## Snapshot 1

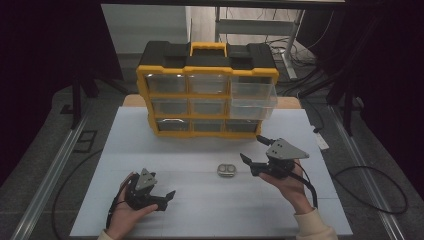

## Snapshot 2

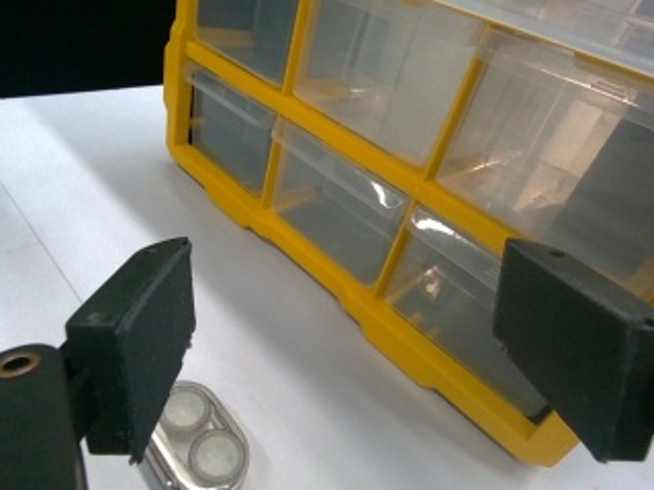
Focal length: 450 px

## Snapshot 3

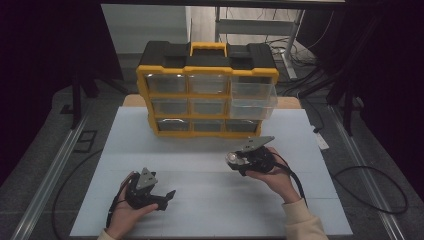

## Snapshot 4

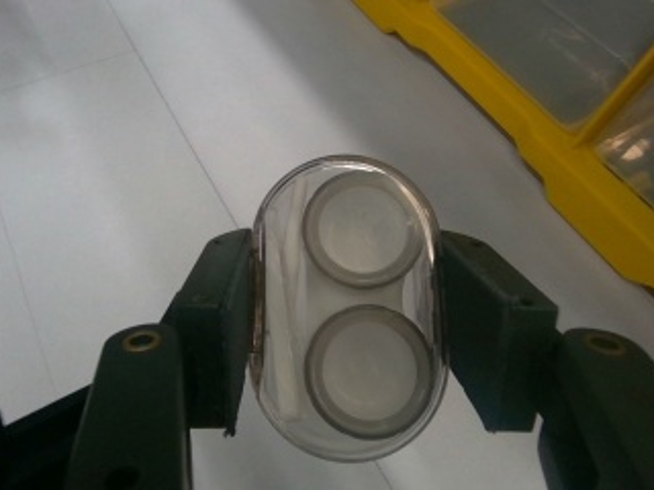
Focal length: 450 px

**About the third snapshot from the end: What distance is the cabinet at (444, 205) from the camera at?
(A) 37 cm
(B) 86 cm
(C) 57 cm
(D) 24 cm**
D

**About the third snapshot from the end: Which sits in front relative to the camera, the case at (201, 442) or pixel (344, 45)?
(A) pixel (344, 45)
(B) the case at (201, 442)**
B

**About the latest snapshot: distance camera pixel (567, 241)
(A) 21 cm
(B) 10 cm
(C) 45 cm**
A

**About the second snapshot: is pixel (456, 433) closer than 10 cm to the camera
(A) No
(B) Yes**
A

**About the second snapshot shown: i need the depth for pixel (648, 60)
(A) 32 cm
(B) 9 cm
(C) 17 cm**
C

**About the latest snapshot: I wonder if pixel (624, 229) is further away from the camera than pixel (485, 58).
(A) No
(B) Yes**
A

